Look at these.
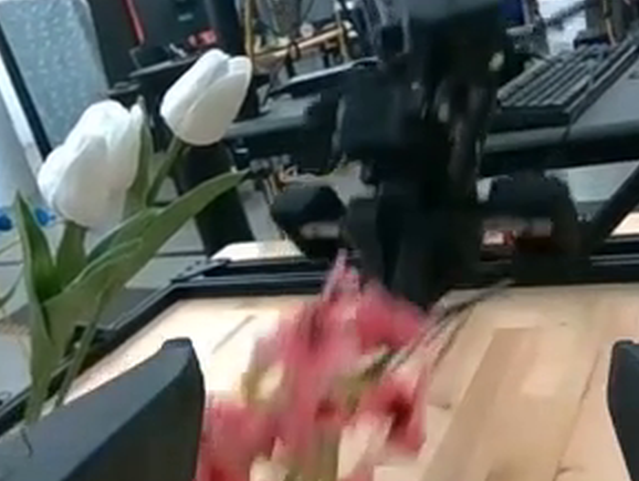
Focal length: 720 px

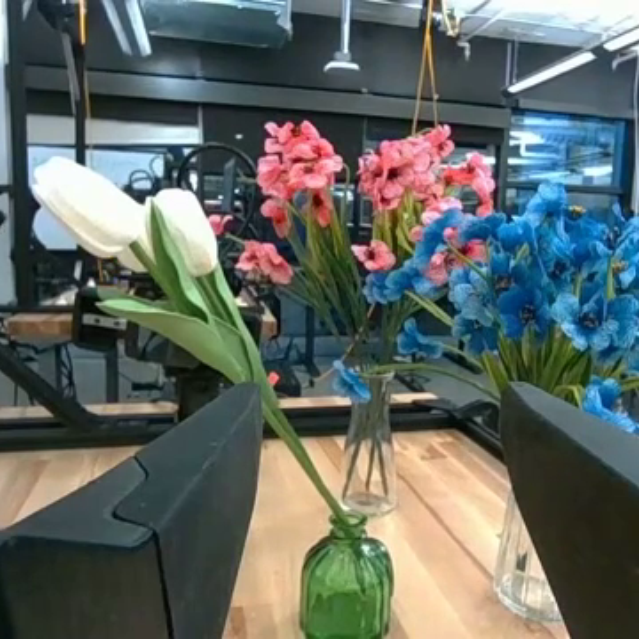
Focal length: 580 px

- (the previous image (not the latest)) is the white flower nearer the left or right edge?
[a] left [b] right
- a
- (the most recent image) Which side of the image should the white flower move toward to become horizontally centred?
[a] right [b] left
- a
